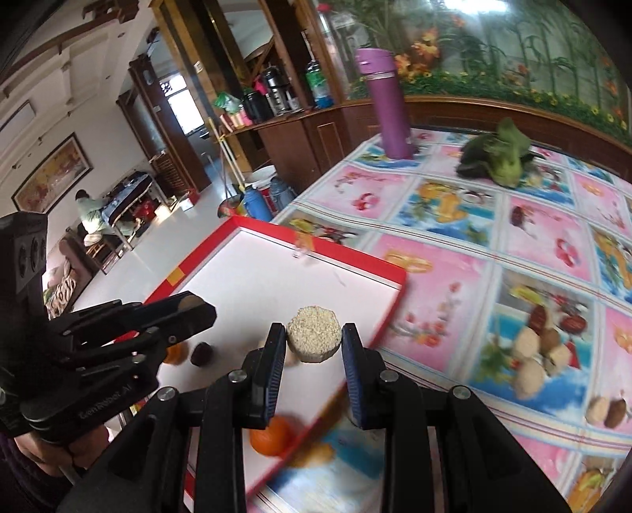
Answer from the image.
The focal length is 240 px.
In the depth comparison of the worktop at 435,316 and the spot at 390,179, the closer one is the worktop at 435,316.
The z-distance from the camera to the pale grainy cake at 314,334 is 117 millimetres.
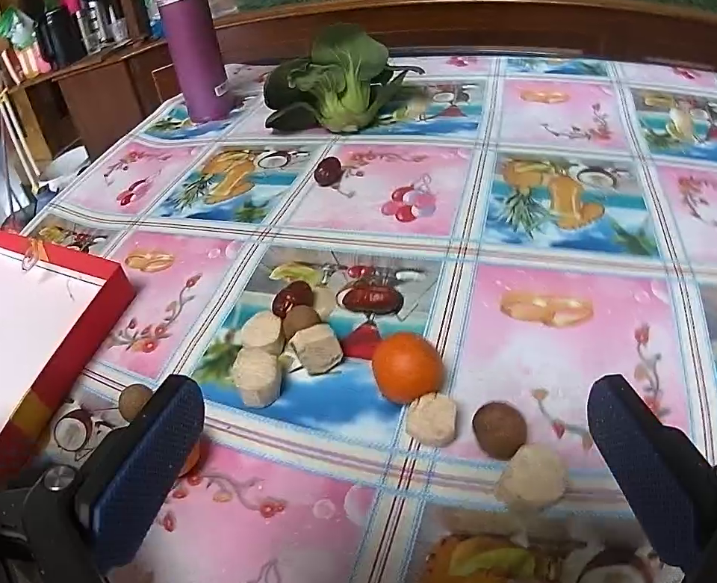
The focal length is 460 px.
In the depth comparison of the lone red date at 329,170 and the purple bottle at 193,38, the closer one is the lone red date.
The z-distance from the camera to the spot at 117,137 is 1478 millimetres.
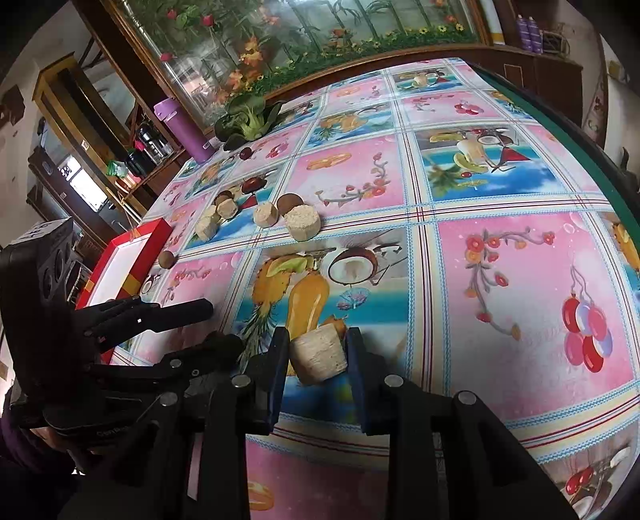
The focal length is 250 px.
In the depth comparison of the spot at 254,107 and the glossy fruit-print tablecloth at 521,255, the closer one is the glossy fruit-print tablecloth at 521,255.
The z-distance from the camera to the spot at 281,73 is 1028 millimetres.
